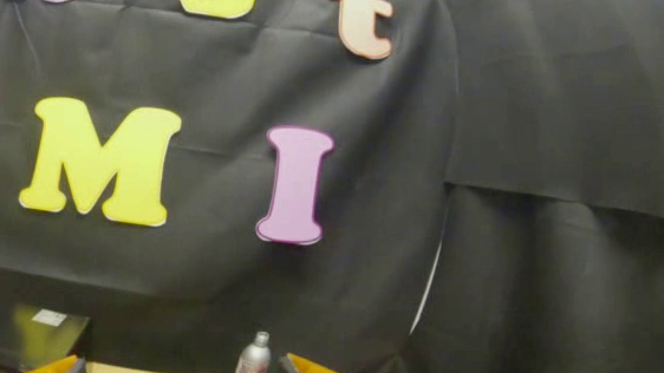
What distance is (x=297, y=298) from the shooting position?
35.39 inches

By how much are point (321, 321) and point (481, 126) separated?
0.71 m

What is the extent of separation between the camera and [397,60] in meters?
1.04

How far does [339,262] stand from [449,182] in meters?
0.39

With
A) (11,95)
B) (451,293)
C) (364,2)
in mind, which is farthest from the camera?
(364,2)

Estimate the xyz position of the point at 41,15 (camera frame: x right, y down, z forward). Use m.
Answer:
(-0.656, -0.526, 0.654)

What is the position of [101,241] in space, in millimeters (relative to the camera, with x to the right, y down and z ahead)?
(-509, 139, 724)

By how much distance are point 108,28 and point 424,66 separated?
88.8 cm

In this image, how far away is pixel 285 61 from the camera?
92.4 centimetres

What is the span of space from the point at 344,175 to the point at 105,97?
0.61 meters

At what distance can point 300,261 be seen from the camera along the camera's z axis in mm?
903

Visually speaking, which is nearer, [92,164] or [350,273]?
[92,164]

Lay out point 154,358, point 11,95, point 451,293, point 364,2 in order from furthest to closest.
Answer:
point 364,2
point 451,293
point 154,358
point 11,95

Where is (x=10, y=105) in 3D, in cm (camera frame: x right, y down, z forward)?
(-71.0, -24.2, 62.3)

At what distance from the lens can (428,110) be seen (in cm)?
105.6

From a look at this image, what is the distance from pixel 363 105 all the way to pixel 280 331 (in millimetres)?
677

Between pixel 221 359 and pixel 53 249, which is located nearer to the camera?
pixel 53 249

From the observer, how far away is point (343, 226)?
947mm

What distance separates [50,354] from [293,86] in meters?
0.84

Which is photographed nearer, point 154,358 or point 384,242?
point 154,358

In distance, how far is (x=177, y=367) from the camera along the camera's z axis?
2.585 feet

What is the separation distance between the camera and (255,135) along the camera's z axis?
0.88 metres

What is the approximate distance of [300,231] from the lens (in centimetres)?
89.8
